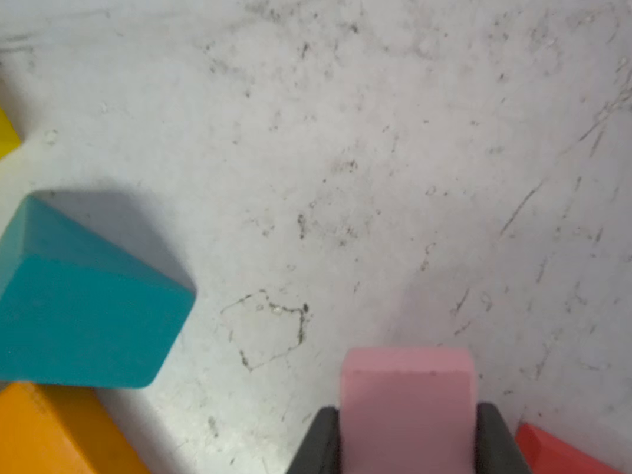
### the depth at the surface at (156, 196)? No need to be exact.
About 13cm.

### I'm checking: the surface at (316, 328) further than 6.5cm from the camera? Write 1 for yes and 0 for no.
1

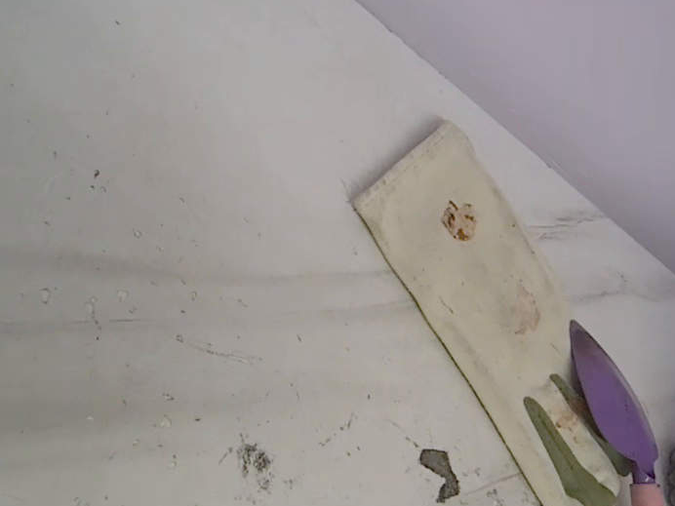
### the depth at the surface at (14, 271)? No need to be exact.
About 25cm.

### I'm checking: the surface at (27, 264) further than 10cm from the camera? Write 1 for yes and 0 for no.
1

